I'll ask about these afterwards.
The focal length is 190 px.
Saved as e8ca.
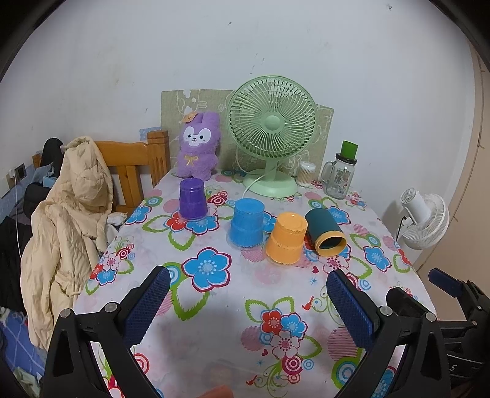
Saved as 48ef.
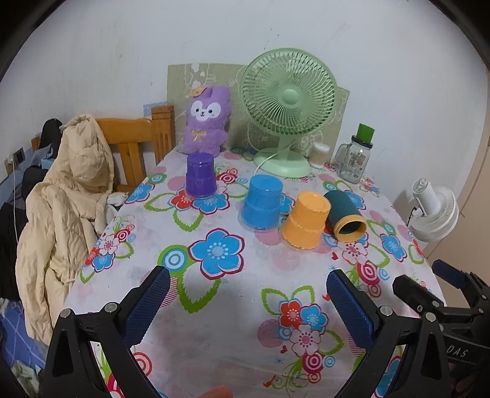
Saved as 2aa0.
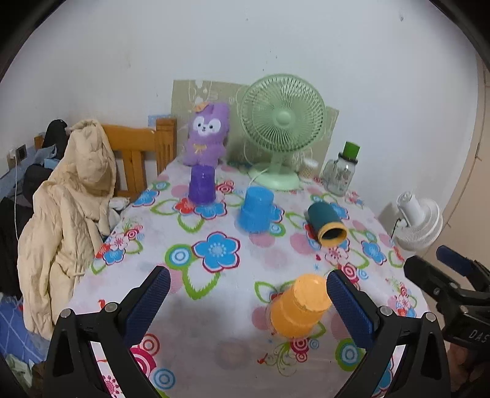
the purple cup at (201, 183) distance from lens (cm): 39.7
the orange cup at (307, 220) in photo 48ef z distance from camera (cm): 26.7
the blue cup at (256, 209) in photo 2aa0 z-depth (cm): 34.5
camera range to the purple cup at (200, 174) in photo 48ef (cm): 34.6
